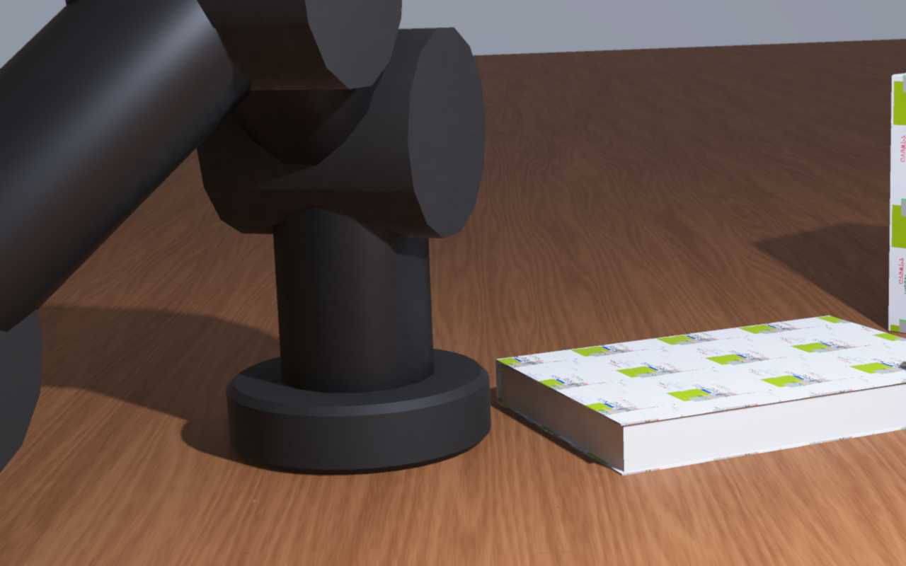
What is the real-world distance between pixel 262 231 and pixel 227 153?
57 millimetres

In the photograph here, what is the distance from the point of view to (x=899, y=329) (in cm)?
103.1

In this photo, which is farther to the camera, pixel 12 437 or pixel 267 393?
pixel 267 393

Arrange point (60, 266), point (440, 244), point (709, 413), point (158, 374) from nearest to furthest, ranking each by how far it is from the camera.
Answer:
point (60, 266)
point (709, 413)
point (158, 374)
point (440, 244)

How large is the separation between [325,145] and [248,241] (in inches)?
30.66

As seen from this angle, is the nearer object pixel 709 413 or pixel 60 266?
pixel 60 266

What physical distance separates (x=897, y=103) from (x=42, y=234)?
58.9cm

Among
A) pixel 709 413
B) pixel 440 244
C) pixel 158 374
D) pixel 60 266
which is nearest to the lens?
pixel 60 266

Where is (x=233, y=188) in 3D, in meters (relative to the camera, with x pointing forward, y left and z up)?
(0.786, 0.109, 0.047)

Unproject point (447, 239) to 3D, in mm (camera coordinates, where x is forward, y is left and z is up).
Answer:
(1485, 5, 41)

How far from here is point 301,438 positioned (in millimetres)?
774

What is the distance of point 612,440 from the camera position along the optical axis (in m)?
0.769

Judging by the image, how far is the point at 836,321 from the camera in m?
0.955

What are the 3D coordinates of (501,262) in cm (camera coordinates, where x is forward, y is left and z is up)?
(135.0, -4.2, 1.7)

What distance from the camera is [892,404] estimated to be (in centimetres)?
81.4

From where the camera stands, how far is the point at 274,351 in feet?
3.440

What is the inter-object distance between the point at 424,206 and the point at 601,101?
2.369 metres

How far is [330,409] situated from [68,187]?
0.191 m

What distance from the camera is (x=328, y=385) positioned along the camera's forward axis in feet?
2.612

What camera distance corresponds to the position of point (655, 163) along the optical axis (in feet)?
6.639

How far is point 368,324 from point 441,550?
15.7 centimetres

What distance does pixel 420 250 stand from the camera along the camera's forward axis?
2.640ft

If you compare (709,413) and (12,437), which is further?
(709,413)
